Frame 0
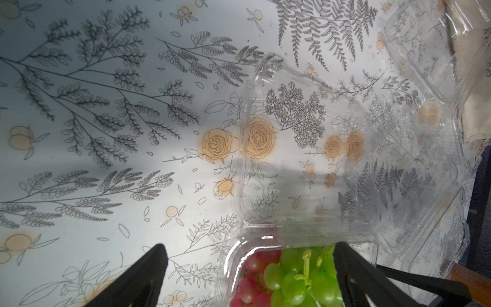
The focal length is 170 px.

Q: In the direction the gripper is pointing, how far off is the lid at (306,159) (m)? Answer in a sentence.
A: Measured along the approach axis, the fingertips are short of the lid at (306,159) by 0.113 m.
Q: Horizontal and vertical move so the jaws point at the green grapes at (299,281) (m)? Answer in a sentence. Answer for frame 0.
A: To aim the arm at the green grapes at (299,281), jog it 0.040 m to the right and 0.054 m down.
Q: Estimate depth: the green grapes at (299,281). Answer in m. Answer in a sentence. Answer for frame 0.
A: The camera depth at the green grapes at (299,281) is 0.132 m.
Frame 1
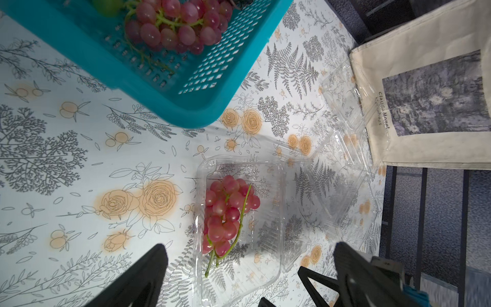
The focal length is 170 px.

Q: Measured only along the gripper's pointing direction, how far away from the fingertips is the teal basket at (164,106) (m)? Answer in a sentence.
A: Looking down the gripper's axis, the fingertips are behind the teal basket at (164,106) by 0.059 m.
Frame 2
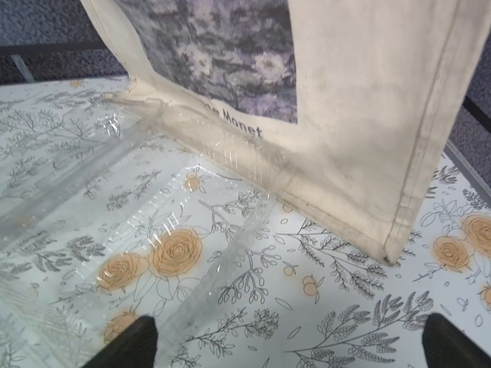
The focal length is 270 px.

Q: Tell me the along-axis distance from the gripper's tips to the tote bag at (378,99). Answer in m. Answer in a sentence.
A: Ignoring sideways offset, the tote bag at (378,99) is ahead of the fingertips along the tool axis by 0.105 m.
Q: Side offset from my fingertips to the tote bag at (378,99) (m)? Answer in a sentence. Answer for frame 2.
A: I need to move sideways to line up with the tote bag at (378,99), and the move is 0.054 m to the right.
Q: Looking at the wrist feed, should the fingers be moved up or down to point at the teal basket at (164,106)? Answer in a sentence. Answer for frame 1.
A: Seen from the hand camera, aiming at the teal basket at (164,106) calls for a shift up.
